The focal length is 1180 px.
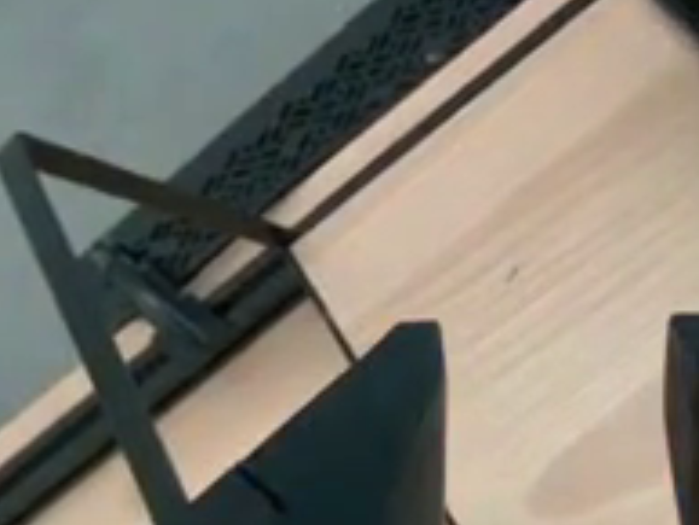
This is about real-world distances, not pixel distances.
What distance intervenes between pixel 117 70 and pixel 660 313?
58.37 inches

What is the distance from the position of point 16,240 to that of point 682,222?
1.487 meters

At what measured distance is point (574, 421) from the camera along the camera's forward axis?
1.257 feet

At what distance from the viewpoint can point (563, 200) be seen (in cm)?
40.6

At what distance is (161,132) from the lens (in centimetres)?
168.6

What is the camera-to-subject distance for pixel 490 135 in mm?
425

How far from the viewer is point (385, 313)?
1.397ft

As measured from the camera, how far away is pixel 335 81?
0.865 m

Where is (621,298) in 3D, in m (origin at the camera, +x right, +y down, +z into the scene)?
(0.091, 0.012, 0.387)

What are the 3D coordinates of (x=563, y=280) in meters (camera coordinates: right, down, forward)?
(0.073, 0.006, 0.398)

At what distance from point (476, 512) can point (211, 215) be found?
150 mm

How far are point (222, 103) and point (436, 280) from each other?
1271 mm

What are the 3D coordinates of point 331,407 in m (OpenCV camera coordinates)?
(-0.001, 0.010, 0.087)

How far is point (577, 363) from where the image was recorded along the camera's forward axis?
0.388 metres

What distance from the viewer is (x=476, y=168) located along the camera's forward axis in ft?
1.392

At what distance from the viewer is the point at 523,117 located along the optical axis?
421 mm

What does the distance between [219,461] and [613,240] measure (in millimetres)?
192
